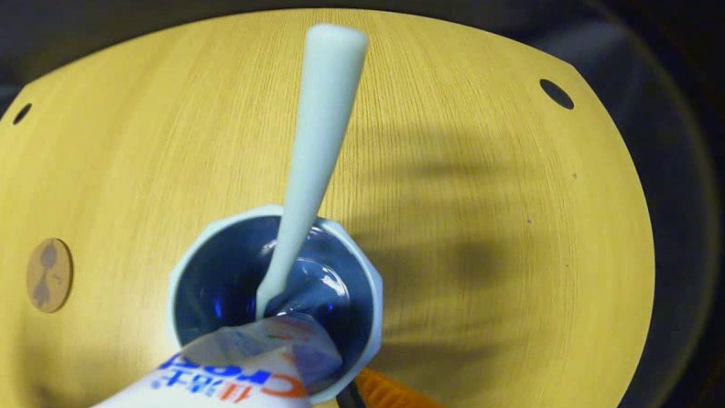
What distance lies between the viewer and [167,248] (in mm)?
180

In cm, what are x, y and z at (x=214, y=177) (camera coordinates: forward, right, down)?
(20.7, -11.3, -2.7)

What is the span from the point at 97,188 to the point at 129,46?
306 mm

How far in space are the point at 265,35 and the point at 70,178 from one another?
0.960 ft

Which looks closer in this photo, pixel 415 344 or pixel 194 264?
pixel 194 264

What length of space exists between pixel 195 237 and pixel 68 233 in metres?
0.150

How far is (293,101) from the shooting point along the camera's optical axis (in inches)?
9.62

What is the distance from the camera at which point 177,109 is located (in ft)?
0.765

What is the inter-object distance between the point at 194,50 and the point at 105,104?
0.134 m

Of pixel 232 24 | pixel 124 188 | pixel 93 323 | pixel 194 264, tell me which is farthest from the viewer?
pixel 232 24

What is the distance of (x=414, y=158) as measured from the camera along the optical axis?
0.753 ft

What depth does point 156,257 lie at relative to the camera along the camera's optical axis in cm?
17.5

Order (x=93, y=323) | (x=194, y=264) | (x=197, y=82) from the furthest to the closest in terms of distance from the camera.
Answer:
1. (x=197, y=82)
2. (x=93, y=323)
3. (x=194, y=264)

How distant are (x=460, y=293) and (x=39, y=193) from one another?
438 mm

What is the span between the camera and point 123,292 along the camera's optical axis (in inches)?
6.29

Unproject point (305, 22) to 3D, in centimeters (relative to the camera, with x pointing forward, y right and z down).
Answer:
(30.5, -4.8, -26.7)

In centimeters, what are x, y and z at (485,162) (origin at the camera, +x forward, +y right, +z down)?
(23.8, 10.9, -4.3)

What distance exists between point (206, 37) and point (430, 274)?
0.398 m

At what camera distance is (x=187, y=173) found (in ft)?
0.676

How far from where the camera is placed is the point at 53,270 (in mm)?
148

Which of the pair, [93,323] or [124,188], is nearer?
[93,323]

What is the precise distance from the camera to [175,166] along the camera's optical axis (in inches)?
8.16

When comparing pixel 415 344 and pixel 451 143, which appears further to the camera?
pixel 451 143
